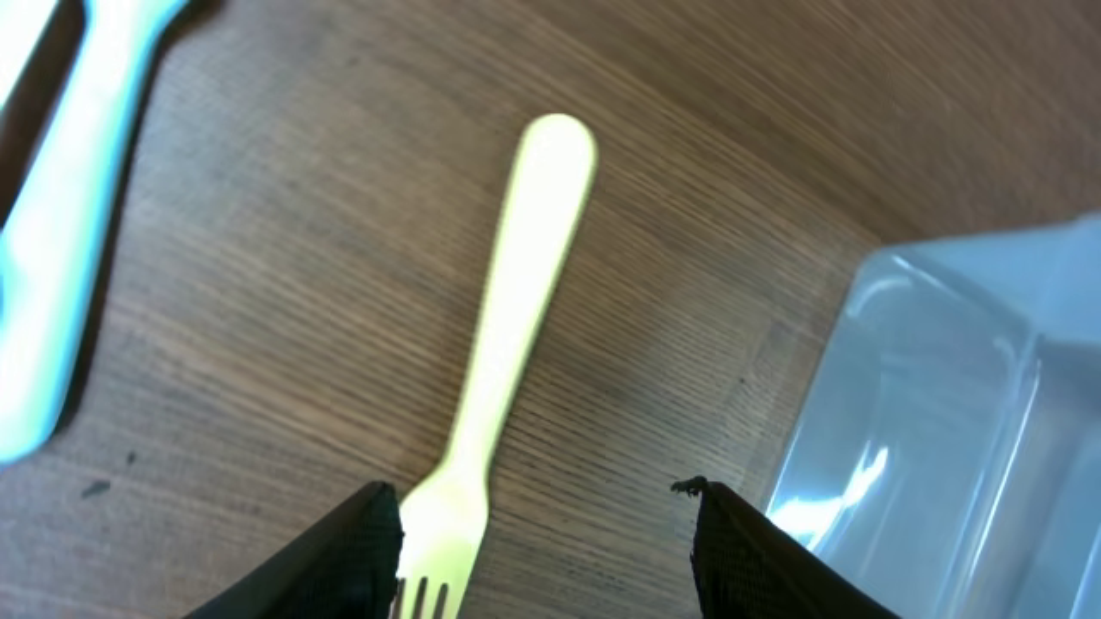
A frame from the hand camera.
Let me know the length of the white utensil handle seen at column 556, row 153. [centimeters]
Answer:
That's around 10.8 cm.
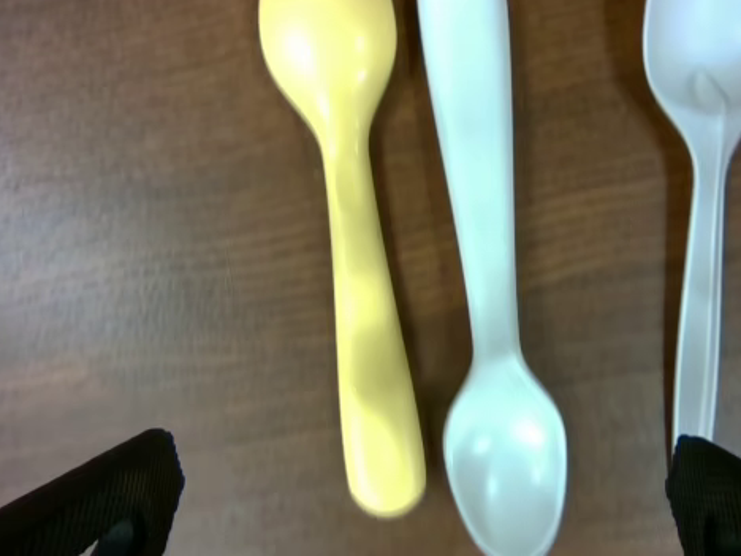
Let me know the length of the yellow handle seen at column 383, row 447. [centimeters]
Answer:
That's around 10.0 cm.
